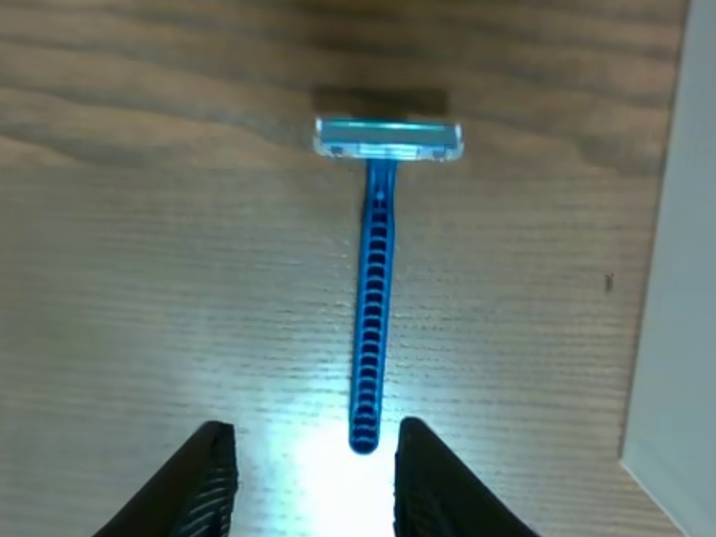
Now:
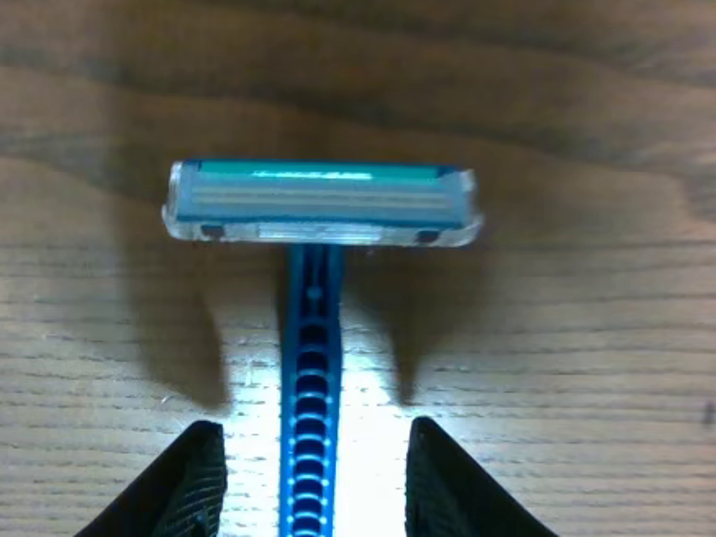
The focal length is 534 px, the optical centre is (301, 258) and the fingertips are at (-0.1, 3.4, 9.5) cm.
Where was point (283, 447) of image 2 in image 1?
[359, 284]
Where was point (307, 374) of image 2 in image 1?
[375, 239]
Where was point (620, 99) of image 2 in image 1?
[541, 98]
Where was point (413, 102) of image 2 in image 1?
[432, 96]
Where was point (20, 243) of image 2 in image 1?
[225, 169]
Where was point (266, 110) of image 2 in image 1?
[357, 100]
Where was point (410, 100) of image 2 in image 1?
[431, 95]
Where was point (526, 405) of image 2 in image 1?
[498, 274]
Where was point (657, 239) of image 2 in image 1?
[567, 175]
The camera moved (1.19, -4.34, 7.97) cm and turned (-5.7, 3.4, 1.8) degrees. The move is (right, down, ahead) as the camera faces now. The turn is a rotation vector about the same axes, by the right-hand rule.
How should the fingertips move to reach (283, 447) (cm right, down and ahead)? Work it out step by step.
In image 1: (359, 284)
Lens distortion: small
With the camera's turn undone = (359, 284) rotated by (5.7, -3.4, -1.8) degrees = (327, 229)
Parallax in y = 229 - 447 = -218 px
Pixels from centre = 229 - 258 = -29 px
Depth = (focal length · move down - pixels from centre · move ahead) / parallax = (534 · (-4.34) - (-29) · 7.97) / (-218) = (-2317.56 - (-231.13)) / (-218) = -2086.43 / (-218) = 9.6 cm
Right of the camera = (x - centre x) · depth / focal length = (283 - 301) · 9.6 / 534 = -0.3 cm
Down from the camera = (y - centre y) · depth / focal length = (447 - 258) · 9.6 / 534 = 3.4 cm
From the fingertips = (right, down, depth) - fingertips = (-0.3, 3.4, 9.6) - (-0.1, 3.4, 9.5) = (-0.2, 0.0, 0.1) cm
Between the fingers? yes
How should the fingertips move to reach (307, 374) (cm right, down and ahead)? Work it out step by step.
In image 1: (375, 239)
Lens distortion: small
With the camera's turn undone = (375, 239) rotated by (5.7, -3.4, -1.8) degrees = (342, 184)
Parallax in y = 184 - 374 = -190 px
Pixels from centre = 184 - 258 = -74 px
Depth = (focal length · move down - pixels from centre · move ahead) / parallax = (534 · (-4.34) - (-74) · 7.97) / (-190) = (-2317.56 - (-589.78)) / (-190) = -1727.78 / (-190) = 9.1 cm
Right of the camera = (x - centre x) · depth / focal length = (307 - 301) · 9.1 / 534 = 0.1 cm
Down from the camera = (y - centre y) · depth / focal length = (374 - 258) · 9.1 / 534 = 2.0 cm
From the fingertips = (right, down, depth) - fingertips = (0.1, 2.0, 9.1) - (-0.1, 3.4, 9.5) = (0.2, -1.4, -0.4) cm
Between the fingers? maybe
